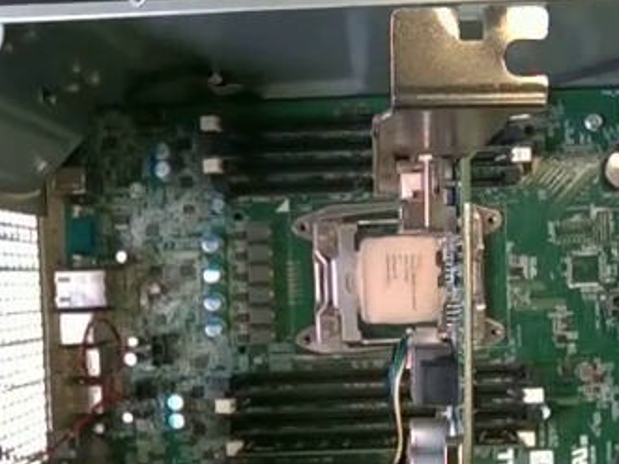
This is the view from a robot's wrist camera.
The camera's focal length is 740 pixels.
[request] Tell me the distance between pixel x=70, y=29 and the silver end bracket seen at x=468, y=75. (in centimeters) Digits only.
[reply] 16.7
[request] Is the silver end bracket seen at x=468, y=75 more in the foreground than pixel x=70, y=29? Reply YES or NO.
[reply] YES
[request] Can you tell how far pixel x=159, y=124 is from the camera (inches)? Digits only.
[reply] 14.9
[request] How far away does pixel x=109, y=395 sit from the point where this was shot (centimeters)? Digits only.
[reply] 36.8
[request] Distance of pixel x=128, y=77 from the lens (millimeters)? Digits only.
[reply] 326
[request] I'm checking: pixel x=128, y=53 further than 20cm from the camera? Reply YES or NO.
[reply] YES
